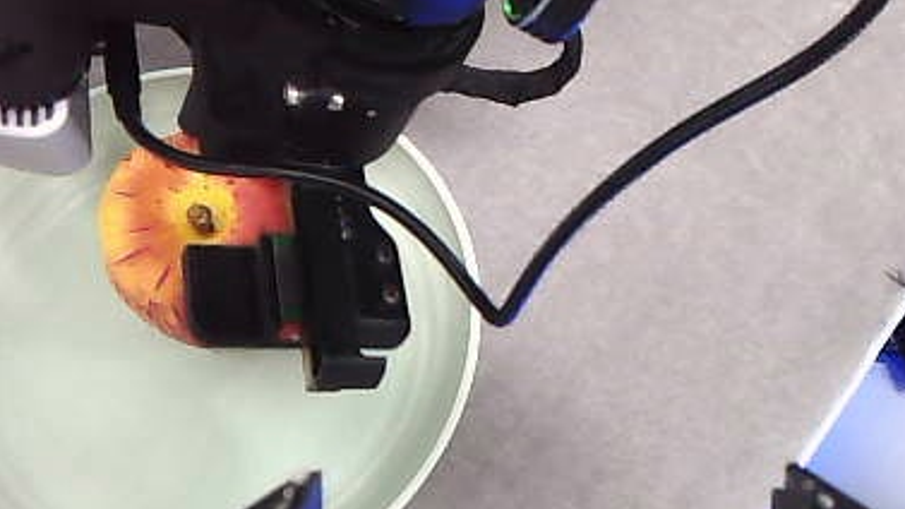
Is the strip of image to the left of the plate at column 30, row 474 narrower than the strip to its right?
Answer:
yes
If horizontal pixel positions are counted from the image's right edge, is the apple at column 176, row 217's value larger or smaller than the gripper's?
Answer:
larger
